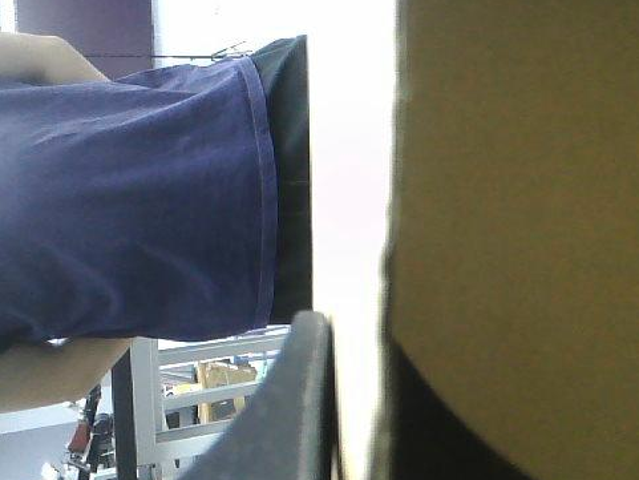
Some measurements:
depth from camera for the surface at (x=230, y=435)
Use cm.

8.1 centimetres

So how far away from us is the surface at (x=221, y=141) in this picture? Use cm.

80.7 centimetres

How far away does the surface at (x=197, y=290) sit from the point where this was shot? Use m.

0.822 metres

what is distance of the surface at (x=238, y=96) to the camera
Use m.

0.831 metres

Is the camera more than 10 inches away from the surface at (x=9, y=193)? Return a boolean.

true

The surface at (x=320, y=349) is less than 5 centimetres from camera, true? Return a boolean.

false

